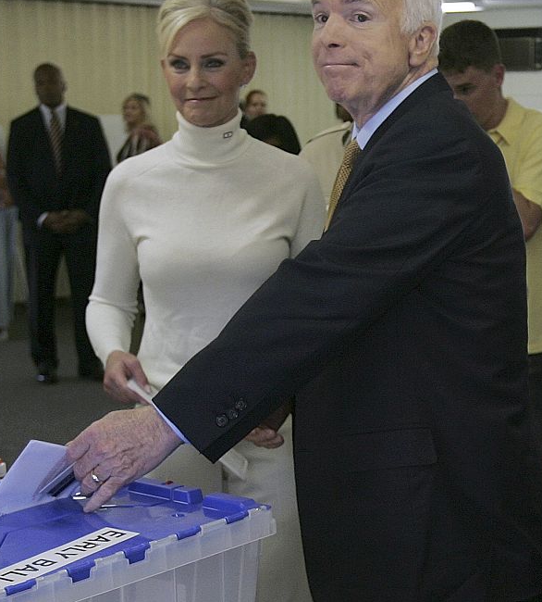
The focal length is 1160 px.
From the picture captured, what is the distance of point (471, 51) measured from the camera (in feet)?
10.5

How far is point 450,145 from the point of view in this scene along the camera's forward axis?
4.78ft

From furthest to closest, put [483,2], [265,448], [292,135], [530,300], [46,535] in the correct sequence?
[483,2]
[292,135]
[530,300]
[265,448]
[46,535]

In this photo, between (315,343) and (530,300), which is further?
(530,300)

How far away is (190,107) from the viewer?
2.27 metres

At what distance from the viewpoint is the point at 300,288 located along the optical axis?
4.78 ft

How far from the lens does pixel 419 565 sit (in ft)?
5.01

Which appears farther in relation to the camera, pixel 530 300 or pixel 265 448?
pixel 530 300

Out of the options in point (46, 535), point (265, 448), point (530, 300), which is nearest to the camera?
point (46, 535)

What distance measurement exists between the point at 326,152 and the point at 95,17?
7.04m

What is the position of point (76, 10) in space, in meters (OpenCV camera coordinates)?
(-1.67, -2.49, 9.94)

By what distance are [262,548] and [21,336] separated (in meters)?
6.68

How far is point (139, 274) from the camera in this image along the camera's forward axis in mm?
2383

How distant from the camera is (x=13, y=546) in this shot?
135 centimetres

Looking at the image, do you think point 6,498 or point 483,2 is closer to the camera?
point 6,498

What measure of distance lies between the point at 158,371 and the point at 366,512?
822 mm

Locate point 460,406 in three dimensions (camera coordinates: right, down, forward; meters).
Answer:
(0.24, 0.14, 1.51)

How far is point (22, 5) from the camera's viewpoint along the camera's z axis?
9.56 m

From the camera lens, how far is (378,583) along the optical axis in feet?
5.11

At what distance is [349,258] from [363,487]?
0.31 metres

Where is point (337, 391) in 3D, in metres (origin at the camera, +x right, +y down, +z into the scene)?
(0.09, 0.12, 1.54)

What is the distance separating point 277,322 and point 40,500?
0.38m

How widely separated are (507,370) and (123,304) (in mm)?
1061
